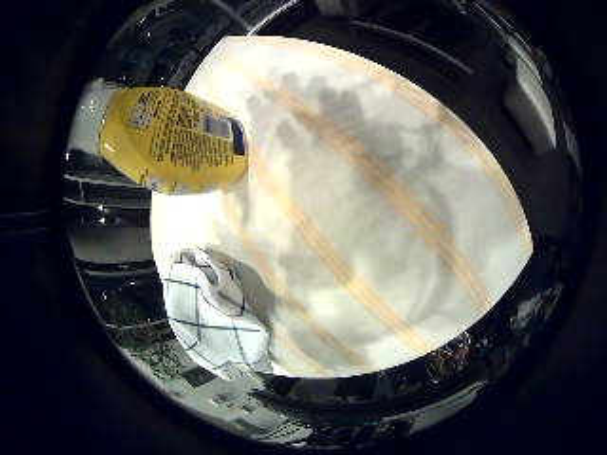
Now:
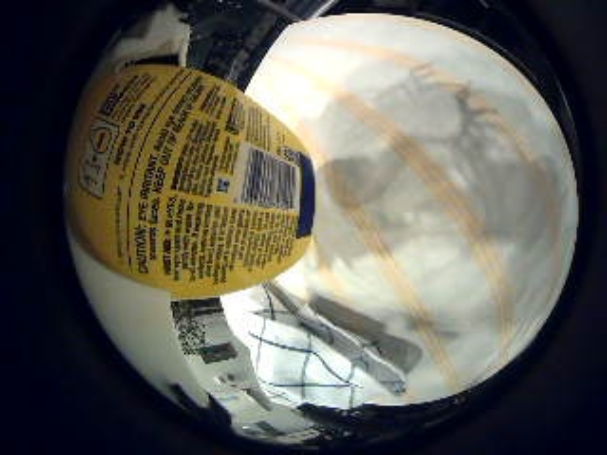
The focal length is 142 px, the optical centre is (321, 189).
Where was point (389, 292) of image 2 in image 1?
[229, 223]
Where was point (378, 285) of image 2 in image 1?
[224, 219]
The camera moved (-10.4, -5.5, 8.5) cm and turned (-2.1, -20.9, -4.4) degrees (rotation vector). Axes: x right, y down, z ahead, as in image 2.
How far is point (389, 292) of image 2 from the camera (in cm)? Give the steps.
In image 1: (229, 223)
Lens distortion: too large to triangulate
Estimated depth ≈ 9.0 cm
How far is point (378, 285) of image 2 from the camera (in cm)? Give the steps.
In image 1: (224, 219)
Lens distortion: too large to triangulate
Estimated depth ≈ 9.7 cm
